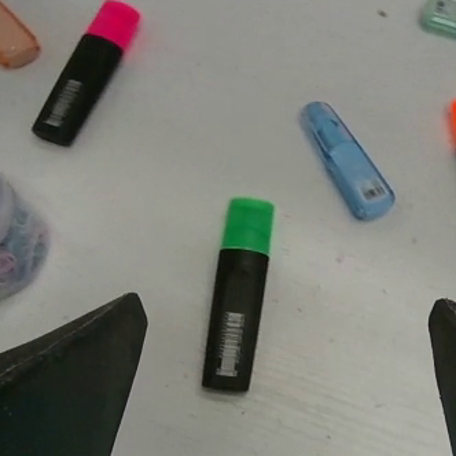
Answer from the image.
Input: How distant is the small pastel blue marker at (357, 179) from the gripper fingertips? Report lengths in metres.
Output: 0.181 m
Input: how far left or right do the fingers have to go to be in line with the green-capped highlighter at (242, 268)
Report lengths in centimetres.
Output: 2.9 cm to the left
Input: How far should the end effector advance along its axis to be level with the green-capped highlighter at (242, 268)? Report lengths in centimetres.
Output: 9.2 cm
